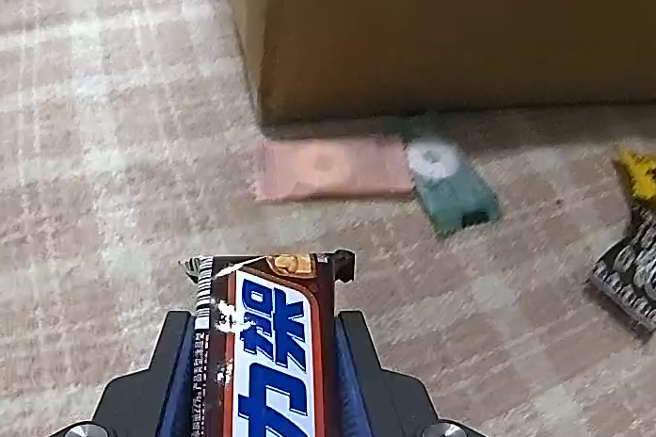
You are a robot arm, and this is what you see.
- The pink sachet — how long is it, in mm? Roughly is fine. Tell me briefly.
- My estimate is 48 mm.
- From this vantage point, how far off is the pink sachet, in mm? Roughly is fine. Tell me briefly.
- Estimated at 180 mm.
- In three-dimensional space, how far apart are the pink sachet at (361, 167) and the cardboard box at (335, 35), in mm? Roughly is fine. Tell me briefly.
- Somewhere around 42 mm.
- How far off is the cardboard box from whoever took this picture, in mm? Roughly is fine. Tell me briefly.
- 165 mm from the camera.
